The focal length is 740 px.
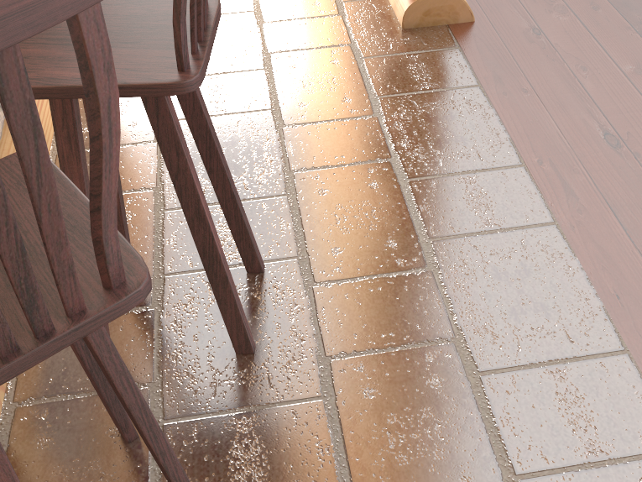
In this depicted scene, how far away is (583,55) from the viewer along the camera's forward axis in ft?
10.0

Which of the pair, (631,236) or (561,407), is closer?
(561,407)

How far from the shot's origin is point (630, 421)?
1.81 metres

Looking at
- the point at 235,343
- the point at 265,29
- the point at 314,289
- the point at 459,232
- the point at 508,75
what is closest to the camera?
the point at 235,343

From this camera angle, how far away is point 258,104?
2.89m

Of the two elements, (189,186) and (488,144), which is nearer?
(189,186)

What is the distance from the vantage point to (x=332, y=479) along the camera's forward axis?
68.2 inches

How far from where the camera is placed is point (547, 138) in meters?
2.66

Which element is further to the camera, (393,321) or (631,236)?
(631,236)

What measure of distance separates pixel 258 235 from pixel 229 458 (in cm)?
79

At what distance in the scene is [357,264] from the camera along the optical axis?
2244mm

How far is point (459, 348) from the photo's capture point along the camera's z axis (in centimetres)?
200

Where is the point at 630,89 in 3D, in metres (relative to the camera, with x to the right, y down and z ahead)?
(1.20, -0.58, 2.86)

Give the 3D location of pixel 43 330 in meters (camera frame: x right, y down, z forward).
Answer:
(-0.36, 0.12, 0.97)

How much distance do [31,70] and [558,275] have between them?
1.51 m

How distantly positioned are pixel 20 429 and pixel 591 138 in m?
2.06

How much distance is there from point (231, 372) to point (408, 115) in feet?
4.24

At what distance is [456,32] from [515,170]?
973 millimetres

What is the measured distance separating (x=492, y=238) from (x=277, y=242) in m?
0.67

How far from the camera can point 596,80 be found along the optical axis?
2922mm

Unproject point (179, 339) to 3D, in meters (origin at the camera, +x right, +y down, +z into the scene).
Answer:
(-0.39, 0.27, 2.06)

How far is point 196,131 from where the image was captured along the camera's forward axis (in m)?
1.84

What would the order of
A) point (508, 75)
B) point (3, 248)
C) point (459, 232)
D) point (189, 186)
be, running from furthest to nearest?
point (508, 75) → point (459, 232) → point (189, 186) → point (3, 248)
